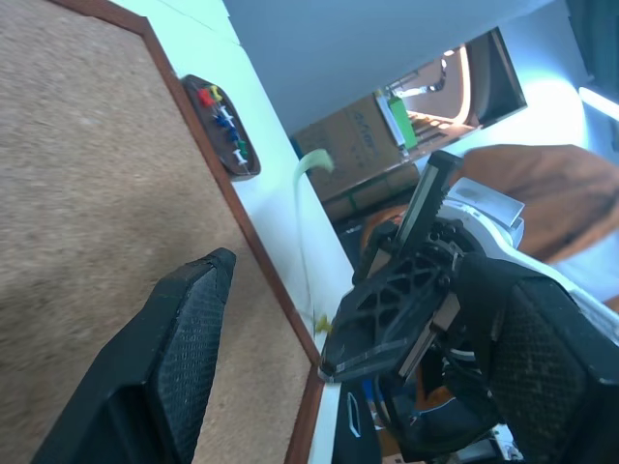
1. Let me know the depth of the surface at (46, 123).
15.4 centimetres
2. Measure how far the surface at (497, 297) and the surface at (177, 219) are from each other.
17.6 centimetres
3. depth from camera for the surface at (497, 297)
7.9 centimetres
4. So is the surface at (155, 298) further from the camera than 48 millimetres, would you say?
Yes
